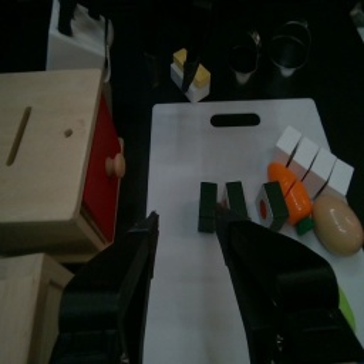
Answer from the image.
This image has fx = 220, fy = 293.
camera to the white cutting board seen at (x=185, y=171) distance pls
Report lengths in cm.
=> around 30.8 cm
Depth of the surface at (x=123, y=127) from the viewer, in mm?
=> around 348 mm
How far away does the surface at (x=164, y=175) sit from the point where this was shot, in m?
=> around 0.307 m
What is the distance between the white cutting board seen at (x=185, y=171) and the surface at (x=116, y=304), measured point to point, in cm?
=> around 24.4 cm
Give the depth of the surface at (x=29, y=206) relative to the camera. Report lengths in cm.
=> around 19.8 cm
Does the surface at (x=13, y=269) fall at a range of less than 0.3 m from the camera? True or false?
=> true
